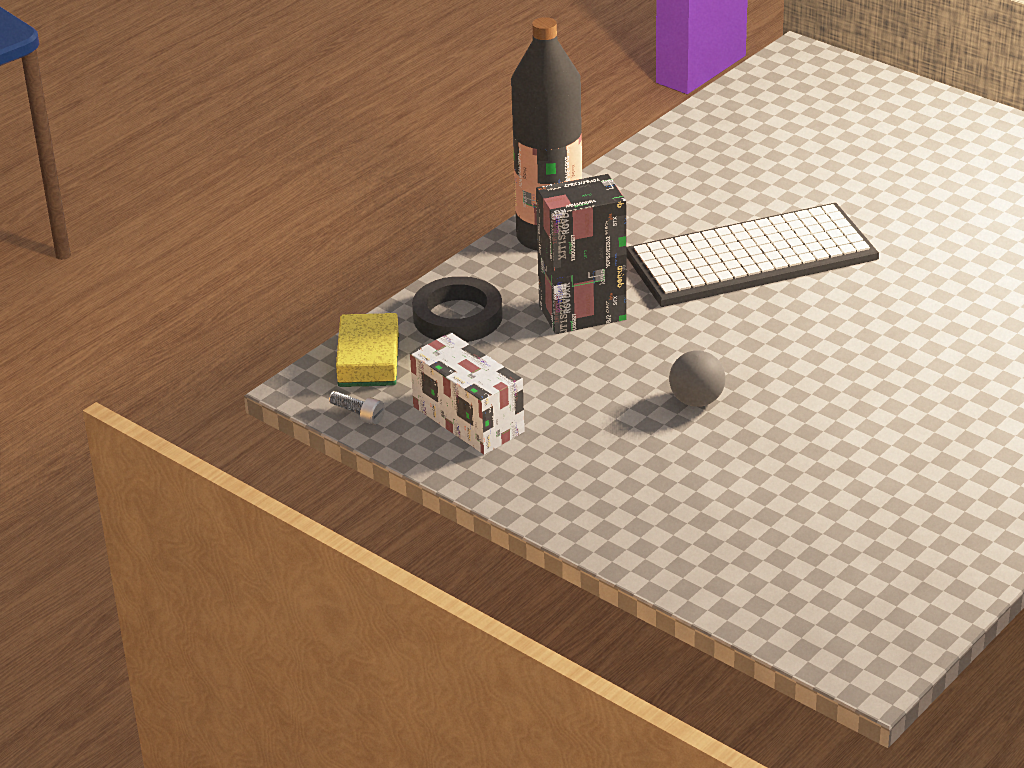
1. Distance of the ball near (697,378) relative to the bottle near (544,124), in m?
0.42
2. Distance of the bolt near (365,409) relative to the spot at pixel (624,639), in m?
0.88
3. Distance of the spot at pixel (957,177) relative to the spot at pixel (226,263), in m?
1.62
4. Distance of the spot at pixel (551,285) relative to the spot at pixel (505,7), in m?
2.35
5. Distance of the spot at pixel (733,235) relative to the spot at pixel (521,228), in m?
0.28
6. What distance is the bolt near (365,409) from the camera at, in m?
2.79
